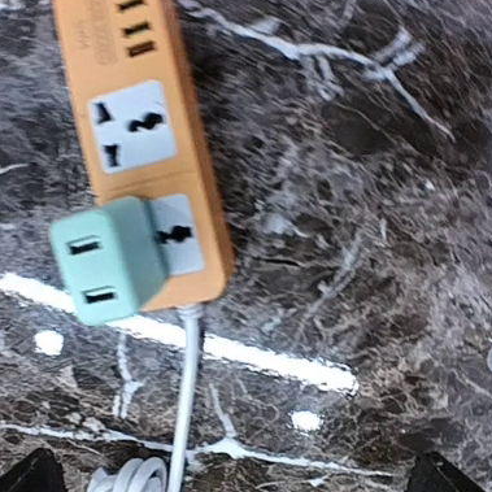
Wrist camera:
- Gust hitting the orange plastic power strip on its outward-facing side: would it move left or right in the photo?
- Right.
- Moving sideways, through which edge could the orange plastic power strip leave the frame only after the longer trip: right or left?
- Right.
